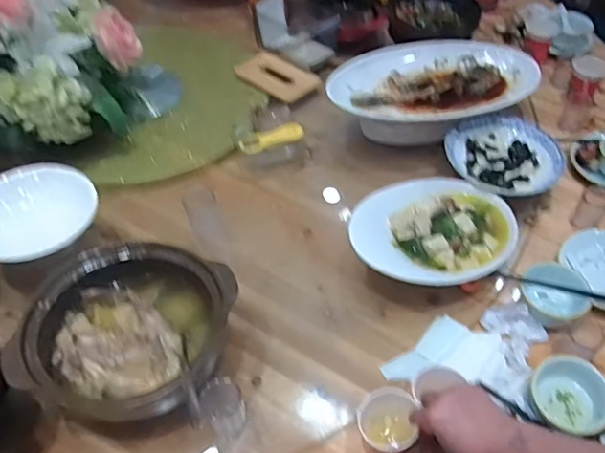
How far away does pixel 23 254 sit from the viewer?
855 millimetres

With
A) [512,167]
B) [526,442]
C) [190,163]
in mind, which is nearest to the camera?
[526,442]

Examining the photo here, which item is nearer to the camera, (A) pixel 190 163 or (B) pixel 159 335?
(B) pixel 159 335

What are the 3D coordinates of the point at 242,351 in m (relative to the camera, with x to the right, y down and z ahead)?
(-0.085, 0.188, 0.792)

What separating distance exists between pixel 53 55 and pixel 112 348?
559mm

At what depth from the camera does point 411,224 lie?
0.86 meters

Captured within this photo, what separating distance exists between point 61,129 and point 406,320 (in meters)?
0.68

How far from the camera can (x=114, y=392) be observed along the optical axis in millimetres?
675

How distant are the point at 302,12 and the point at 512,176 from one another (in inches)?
26.11

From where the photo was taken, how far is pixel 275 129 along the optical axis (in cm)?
104.8

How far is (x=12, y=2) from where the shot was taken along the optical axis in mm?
1035

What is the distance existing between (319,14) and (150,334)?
89.6cm

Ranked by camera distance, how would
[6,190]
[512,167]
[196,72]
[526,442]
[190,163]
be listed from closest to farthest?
[526,442] < [6,190] < [512,167] < [190,163] < [196,72]

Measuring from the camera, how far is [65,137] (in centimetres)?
100.5

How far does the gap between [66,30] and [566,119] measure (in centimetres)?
102.1

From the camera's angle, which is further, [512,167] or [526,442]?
[512,167]

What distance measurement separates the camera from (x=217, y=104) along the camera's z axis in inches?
45.91

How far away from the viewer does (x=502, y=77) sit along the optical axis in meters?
1.09

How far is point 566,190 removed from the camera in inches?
38.43

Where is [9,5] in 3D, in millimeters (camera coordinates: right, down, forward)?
(-504, -381, 1032)

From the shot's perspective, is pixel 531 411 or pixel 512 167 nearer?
pixel 531 411

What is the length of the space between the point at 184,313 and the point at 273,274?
0.17m

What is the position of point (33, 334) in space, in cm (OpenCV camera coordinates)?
(-32.8, 13.7, 69.1)
